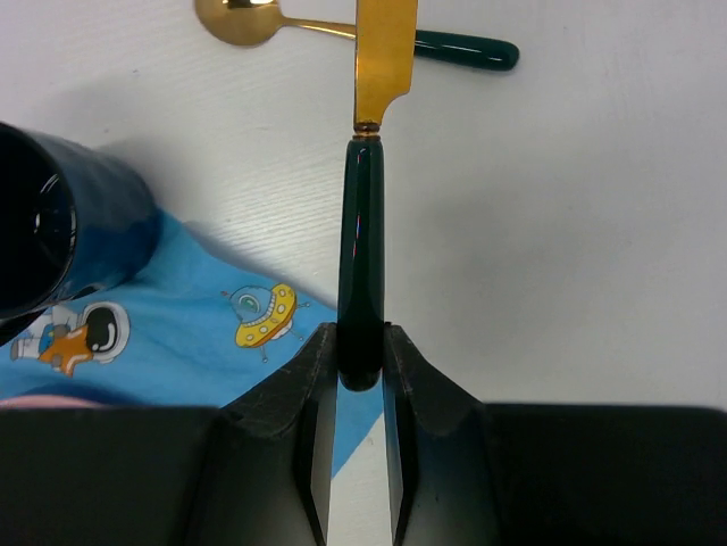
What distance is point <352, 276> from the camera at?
Looks like 0.132 metres.
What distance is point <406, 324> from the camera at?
Looks like 0.277 metres.
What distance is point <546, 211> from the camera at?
Looks like 0.265 metres.
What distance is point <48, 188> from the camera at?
Looks like 0.269 metres.
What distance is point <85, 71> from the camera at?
Looks like 0.269 metres.
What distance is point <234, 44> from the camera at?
Looks like 0.263 metres.
